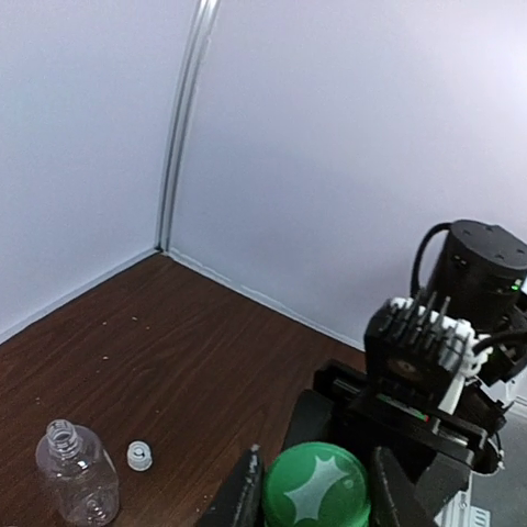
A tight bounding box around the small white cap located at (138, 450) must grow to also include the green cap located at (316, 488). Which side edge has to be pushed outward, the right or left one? right
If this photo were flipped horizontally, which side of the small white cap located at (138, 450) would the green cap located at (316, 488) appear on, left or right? left
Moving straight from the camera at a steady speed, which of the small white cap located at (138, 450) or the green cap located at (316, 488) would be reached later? the small white cap
